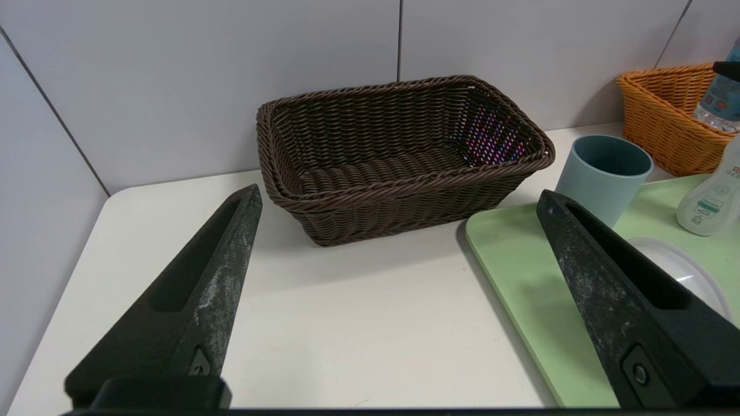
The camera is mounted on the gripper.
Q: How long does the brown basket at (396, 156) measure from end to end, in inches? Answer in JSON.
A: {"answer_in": 11.6}
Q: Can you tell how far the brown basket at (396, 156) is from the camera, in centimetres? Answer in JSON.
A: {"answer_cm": 52.5}
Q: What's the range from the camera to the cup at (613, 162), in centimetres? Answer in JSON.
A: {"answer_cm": 38.6}
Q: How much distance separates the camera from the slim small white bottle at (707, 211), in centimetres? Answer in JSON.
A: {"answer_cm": 39.8}
